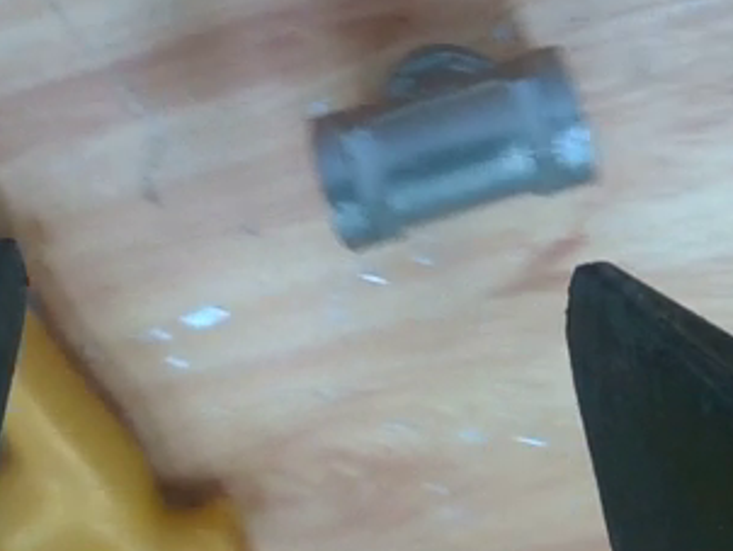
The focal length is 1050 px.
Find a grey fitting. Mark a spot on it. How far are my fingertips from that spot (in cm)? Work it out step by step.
Where the fingertips would meet: at (292, 282), depth ≈ 14.9 cm
Grey fitting: at (474, 134), depth ≈ 17.9 cm
Ahead = object depth − fingertip depth = 17.9 − 14.9 = 3.0 cm
Right of the fingertips ≈ 3.1 cm
Down from the fingertips ≈ -2.1 cm
Total distance = √(ahead² + right² + down²) = √(3.0² + 3.1² + (-2.1)²) = 4.8 cm
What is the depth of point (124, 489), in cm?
22.7
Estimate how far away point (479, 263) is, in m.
0.222
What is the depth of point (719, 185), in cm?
21.3
